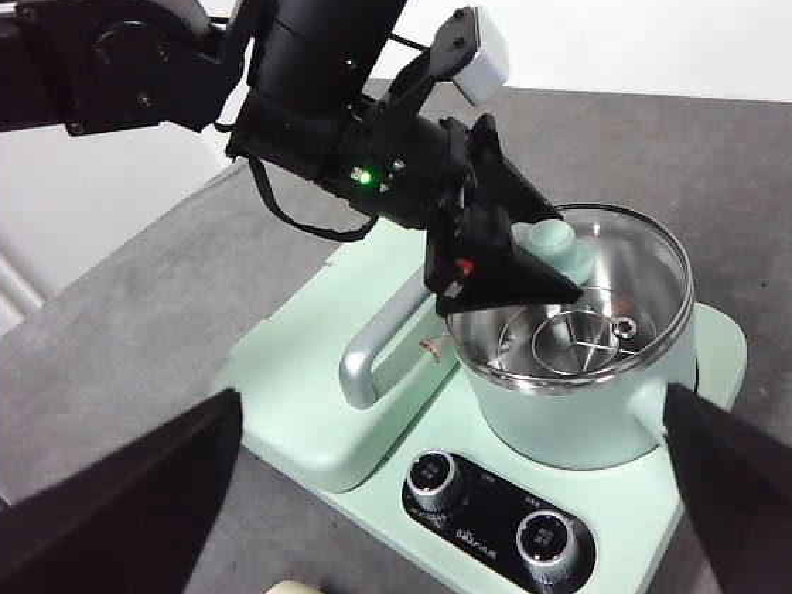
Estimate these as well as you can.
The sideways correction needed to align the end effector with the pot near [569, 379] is 0.062 m to the right.
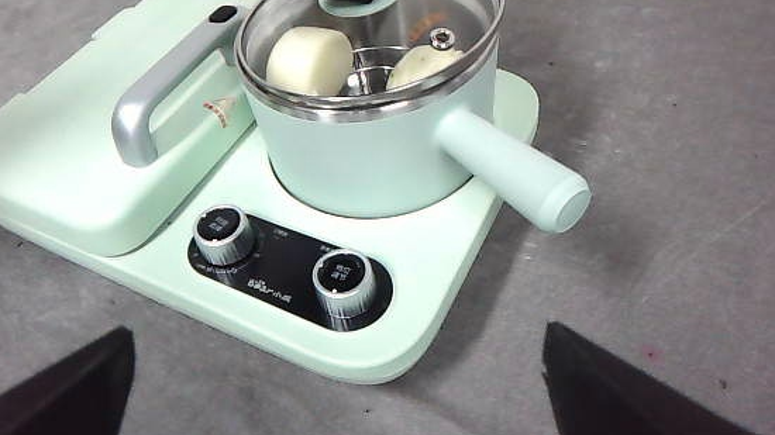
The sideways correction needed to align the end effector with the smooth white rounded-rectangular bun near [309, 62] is 0.018 m to the left.
